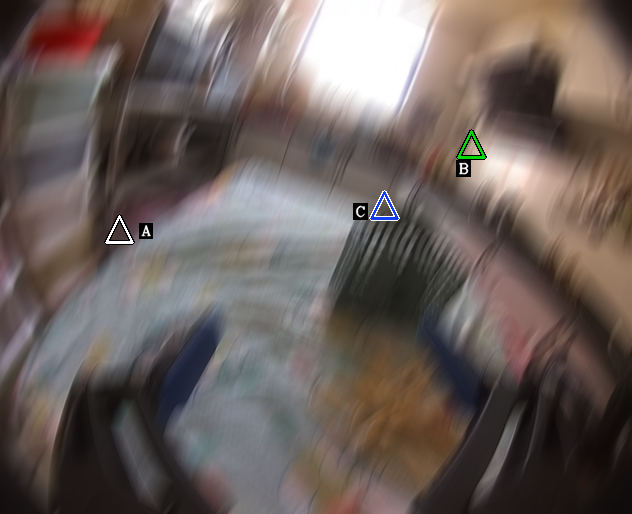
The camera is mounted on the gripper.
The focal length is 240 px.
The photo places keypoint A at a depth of 67 cm.
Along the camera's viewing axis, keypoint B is 162 cm out.
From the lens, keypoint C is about 179 cm away.
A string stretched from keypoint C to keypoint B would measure 100 cm.
